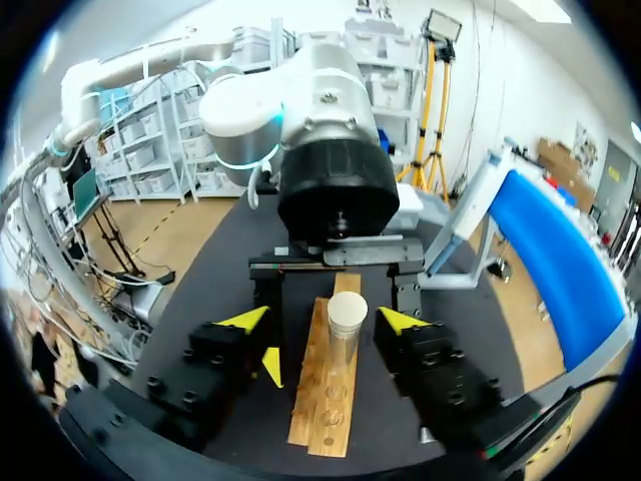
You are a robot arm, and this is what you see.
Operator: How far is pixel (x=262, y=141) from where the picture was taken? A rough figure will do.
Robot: 9 in
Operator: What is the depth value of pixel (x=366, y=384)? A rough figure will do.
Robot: 9 in
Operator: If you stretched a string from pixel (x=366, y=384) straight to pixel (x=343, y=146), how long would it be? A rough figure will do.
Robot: 12 in
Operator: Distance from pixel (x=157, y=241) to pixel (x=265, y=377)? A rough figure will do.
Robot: 84 in
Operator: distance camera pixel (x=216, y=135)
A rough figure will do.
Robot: 8 in
